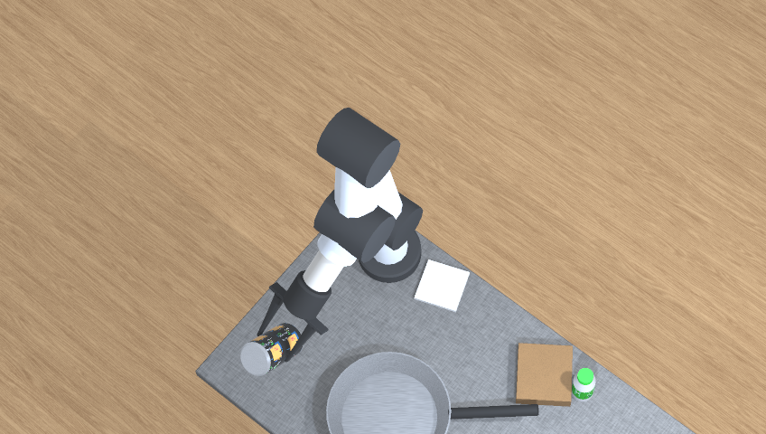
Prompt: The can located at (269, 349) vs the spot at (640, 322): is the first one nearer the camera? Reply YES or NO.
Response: YES

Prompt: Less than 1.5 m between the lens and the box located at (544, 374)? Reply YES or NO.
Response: NO

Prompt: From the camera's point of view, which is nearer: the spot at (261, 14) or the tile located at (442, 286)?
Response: the tile located at (442, 286)

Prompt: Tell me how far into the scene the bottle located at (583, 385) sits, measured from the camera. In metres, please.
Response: 3.15 m

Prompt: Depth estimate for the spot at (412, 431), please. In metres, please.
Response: 3.21 m

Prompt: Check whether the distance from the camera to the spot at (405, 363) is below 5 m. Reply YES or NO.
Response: YES

